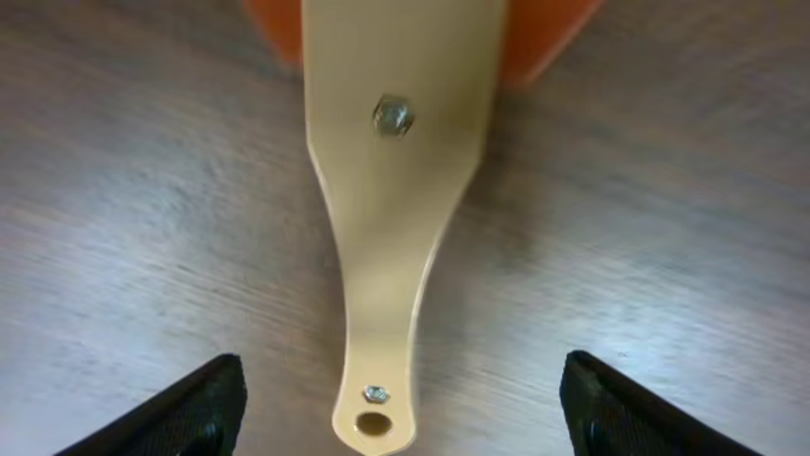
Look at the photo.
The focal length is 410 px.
The approach depth from the fingertips to the wooden handle seen at (406,55) is about 0.006 meters.
Seen from the hand camera, aiming at the wooden handle seen at (406,55) calls for a shift up.
Taken left-right from the claw, the wooden handle seen at (406,55) is located 0.001 meters to the right.
